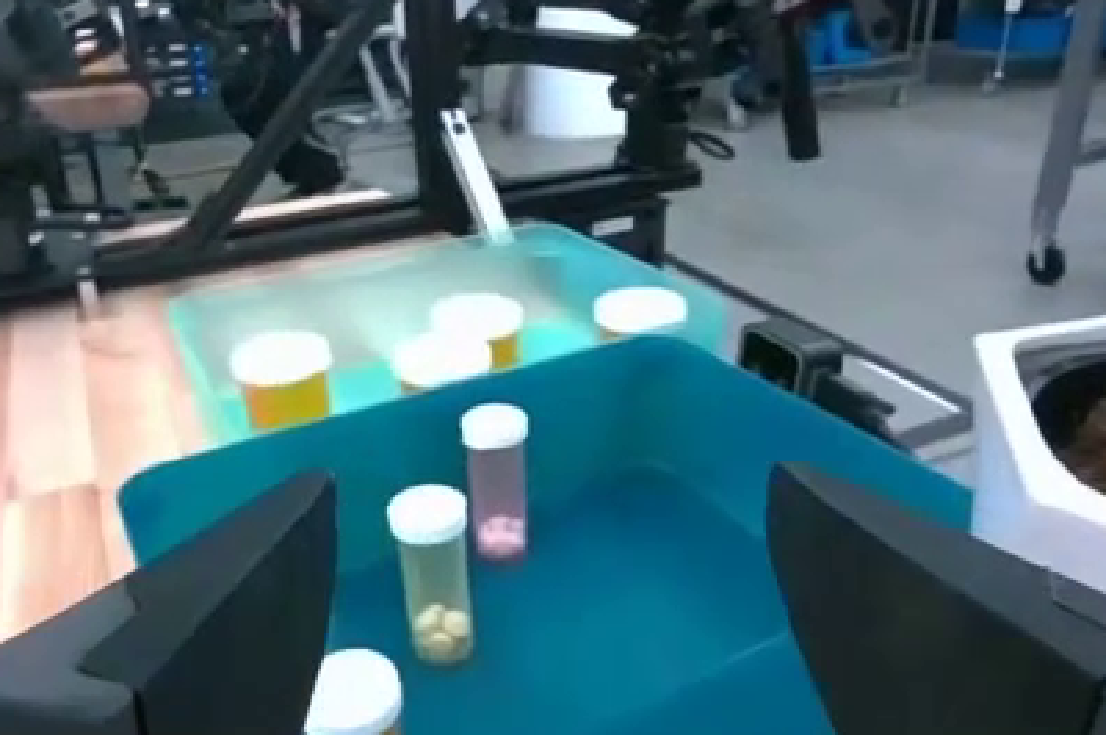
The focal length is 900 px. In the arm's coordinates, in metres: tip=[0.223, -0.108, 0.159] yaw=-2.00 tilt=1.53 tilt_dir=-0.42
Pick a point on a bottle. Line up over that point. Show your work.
Bottle: pixel (429, 509)
Where the gripper would land: below the image
Offset right in the image: about -0.027 m
Offset up in the image: about 0.162 m
Image right, in the arm's axes = (cos(yaw), sin(yaw)) = (cos(-2.00), sin(-2.00)) = (-0.416, -0.909)
Image up, in the arm's axes = (-sin(yaw), cos(yaw)) = (0.909, -0.416)
Move = offset right * image right + offset up * image up = -0.027 * (-0.416, -0.909) + 0.162 * (0.909, -0.416) = (0.158, -0.043) m
New position = tip + move = (0.223, -0.108) + (0.158, -0.043) = (0.381, -0.151) m
Length of the move = sqrt(0.158^2 + (-0.043)^2) = 0.164 m
Lined up to begin with (within 0.02 m)? 0.164 >= 0.02, so no
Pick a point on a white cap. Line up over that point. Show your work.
White cap: pixel (355, 703)
Where the gripper would land: below the image
Offset right in the image: about -0.042 m
Offset up in the image: about 0.081 m
Image right, in the arm's axes = (cos(yaw), sin(yaw)) = (cos(-2.00), sin(-2.00)) = (-0.416, -0.909)
Image up, in the arm's axes = (-sin(yaw), cos(yaw)) = (0.909, -0.416)
Move = offset right * image right + offset up * image up = -0.042 * (-0.416, -0.909) + 0.081 * (0.909, -0.416) = (0.091, 0.004) m
New position = tip + move = (0.223, -0.108) + (0.091, 0.004) = (0.314, -0.104) m
Length of the move = sqrt(0.091^2 + 0.004^2) = 0.091 m
Lined up to begin with (within 0.02 m)? 0.091 >= 0.02, so no
